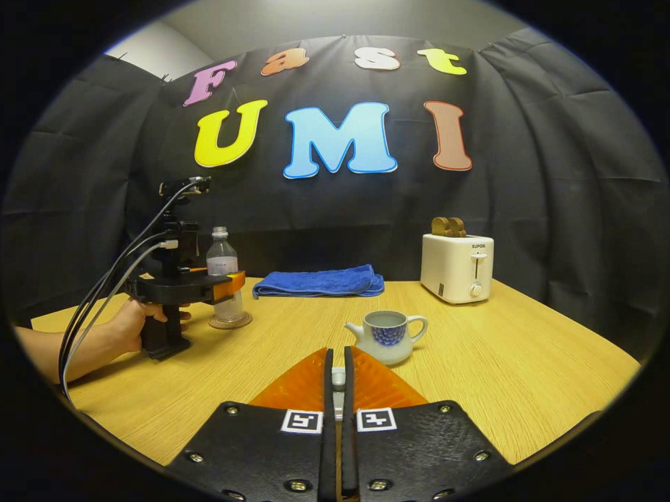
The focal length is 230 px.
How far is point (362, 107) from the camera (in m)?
0.62
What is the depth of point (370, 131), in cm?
62.5
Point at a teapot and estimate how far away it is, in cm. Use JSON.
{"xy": [388, 335], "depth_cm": 24.9}
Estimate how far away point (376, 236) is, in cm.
67.1
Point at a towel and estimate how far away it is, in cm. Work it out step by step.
Pixel: (321, 281)
Edges: (261, 281), (382, 280)
Size in the image = sqrt((382 - 261)^2 + (281 - 280)^2) = 121 px
Actual size: about 33.3 cm
Distance = focal length * actual size / size in the image = 230 * 33.3 / 121 = 63.3 cm
